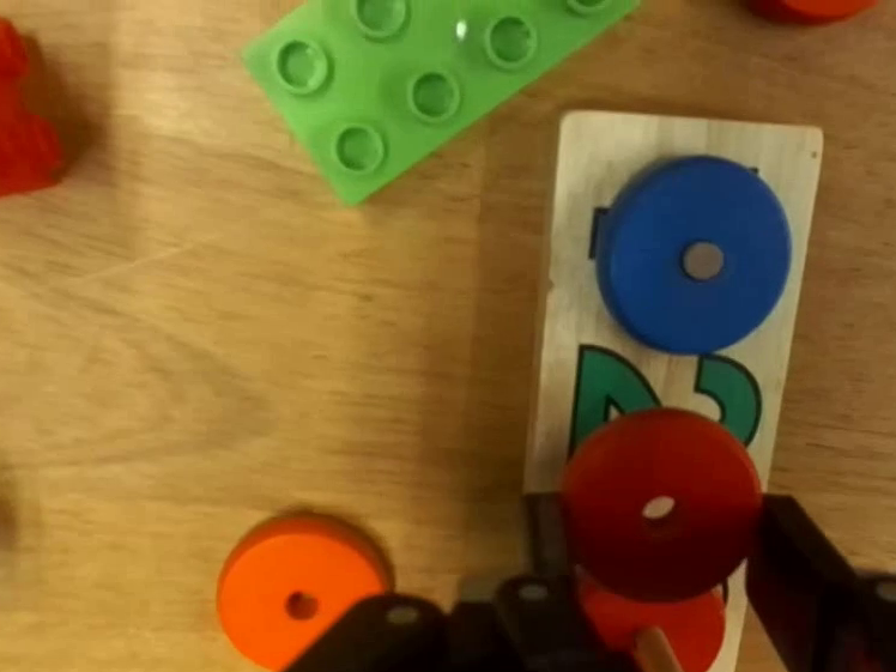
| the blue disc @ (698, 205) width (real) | 3.7 cm |
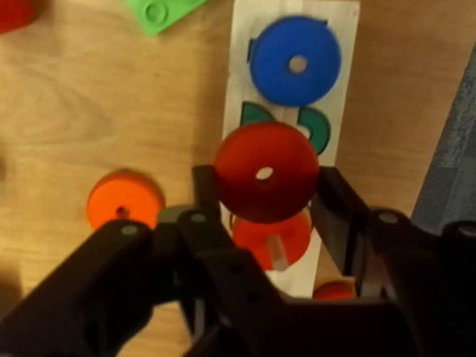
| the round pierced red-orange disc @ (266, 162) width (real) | 3.6 cm |
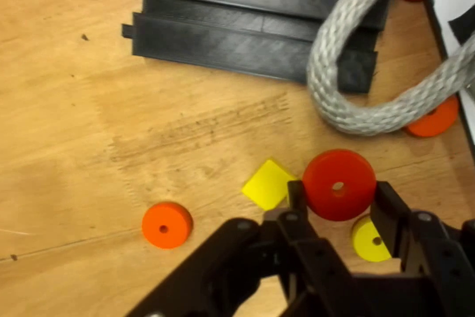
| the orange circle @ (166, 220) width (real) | 3.6 cm |
